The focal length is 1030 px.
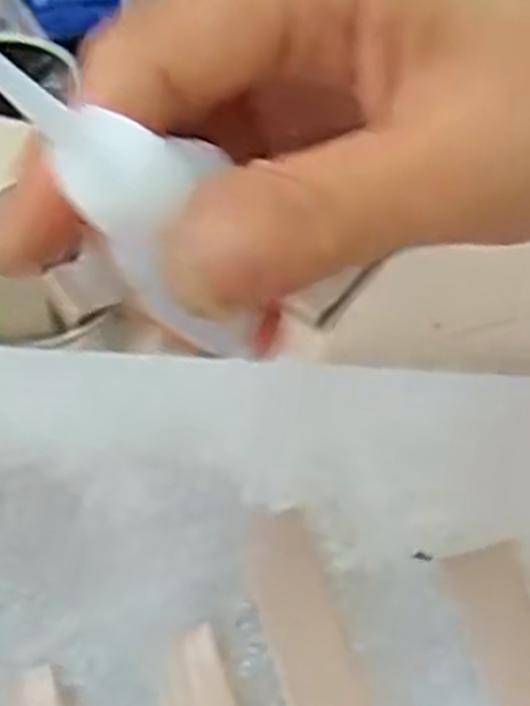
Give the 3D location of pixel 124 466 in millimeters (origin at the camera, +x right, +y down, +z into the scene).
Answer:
(-32, 27, 242)

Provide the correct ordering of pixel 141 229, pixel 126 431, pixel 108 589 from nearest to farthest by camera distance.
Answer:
pixel 141 229 < pixel 108 589 < pixel 126 431

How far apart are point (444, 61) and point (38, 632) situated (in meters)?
0.138

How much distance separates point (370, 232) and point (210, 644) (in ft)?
0.302

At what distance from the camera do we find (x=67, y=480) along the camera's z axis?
241mm

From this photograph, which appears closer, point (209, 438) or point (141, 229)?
point (141, 229)

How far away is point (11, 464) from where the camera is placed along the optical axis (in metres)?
0.244

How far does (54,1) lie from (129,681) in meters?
0.261

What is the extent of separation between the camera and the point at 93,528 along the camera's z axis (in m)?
0.233

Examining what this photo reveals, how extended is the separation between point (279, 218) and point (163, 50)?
31 millimetres

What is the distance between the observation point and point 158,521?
9.21 inches

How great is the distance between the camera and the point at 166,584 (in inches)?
8.83

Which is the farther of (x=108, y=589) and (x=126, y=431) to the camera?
(x=126, y=431)

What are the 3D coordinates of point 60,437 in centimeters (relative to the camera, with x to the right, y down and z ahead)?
(-4.8, 2.0, 24.8)

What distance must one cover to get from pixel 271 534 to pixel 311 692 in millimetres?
39

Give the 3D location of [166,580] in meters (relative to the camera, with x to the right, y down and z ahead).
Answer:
(-0.022, 0.050, 0.225)

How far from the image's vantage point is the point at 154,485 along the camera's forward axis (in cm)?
23.9

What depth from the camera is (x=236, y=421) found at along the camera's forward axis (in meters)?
0.248

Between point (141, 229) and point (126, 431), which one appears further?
point (126, 431)

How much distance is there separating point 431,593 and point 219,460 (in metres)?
0.059

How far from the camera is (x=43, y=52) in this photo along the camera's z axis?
396mm

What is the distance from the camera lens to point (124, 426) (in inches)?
9.79

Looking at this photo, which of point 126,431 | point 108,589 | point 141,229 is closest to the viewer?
point 141,229
